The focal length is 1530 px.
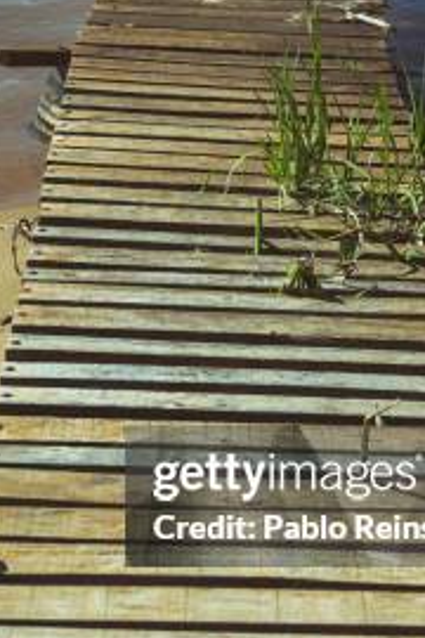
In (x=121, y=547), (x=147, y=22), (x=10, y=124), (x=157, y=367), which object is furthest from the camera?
(x=10, y=124)

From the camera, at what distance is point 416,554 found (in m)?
4.53

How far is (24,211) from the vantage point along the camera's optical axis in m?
8.72

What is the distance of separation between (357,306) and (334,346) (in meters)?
0.31

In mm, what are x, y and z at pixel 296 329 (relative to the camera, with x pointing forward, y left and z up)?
(5557, -305, -38)

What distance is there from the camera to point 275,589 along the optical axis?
4.35 meters

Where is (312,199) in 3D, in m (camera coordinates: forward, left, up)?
(6.53, -0.43, 0.51)

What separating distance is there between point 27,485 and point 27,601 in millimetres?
523

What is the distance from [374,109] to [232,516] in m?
3.47

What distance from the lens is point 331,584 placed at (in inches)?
172

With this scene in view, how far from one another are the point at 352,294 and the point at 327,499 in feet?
4.32

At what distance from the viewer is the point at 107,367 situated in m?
5.30

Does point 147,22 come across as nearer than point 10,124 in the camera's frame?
Yes

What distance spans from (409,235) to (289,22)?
2.66m

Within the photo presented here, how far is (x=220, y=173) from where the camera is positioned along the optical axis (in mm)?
6760

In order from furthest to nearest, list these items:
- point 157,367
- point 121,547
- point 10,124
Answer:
1. point 10,124
2. point 157,367
3. point 121,547

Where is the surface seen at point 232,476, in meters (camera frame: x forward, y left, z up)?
(4.79, -0.06, -0.49)

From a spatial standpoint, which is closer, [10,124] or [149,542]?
[149,542]

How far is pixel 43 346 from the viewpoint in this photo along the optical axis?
5.38 meters

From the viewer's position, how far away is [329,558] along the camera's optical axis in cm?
448

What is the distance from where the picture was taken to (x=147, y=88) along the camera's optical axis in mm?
7675

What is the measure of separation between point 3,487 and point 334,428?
1099mm

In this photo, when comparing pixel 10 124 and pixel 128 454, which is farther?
pixel 10 124
